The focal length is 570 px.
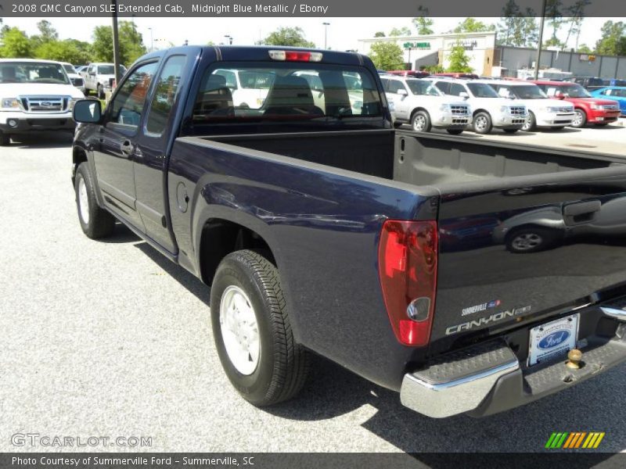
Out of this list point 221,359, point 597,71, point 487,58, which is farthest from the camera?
point 597,71

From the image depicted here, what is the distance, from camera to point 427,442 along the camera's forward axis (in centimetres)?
291

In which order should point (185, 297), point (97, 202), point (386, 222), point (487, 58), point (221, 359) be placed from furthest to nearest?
point (487, 58), point (97, 202), point (185, 297), point (221, 359), point (386, 222)

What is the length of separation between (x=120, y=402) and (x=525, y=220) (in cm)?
234

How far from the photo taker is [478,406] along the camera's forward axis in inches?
87.3

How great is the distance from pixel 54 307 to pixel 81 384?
4.16 feet

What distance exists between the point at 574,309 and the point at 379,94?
2.68 metres

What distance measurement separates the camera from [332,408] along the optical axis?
317 centimetres

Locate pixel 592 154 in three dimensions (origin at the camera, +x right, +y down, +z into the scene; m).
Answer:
(1.59, -0.46, 3.26)

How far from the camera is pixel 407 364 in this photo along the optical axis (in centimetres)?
224

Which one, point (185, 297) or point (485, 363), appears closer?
point (485, 363)

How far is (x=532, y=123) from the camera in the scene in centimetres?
1959

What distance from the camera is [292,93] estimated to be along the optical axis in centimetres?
437

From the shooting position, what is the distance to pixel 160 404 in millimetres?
3180

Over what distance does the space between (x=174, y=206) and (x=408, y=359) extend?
2.12 metres

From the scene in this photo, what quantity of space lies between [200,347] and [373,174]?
1.89 meters

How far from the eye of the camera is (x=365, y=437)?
293 cm

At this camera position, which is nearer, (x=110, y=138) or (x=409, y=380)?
(x=409, y=380)

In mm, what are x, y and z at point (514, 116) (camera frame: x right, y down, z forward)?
(6373, -3725, 18141)

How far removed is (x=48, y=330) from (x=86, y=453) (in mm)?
1512

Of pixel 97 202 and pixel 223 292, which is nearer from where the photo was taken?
pixel 223 292

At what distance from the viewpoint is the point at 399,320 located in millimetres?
2174

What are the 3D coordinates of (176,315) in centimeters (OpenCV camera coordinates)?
(-103, 61, 432)
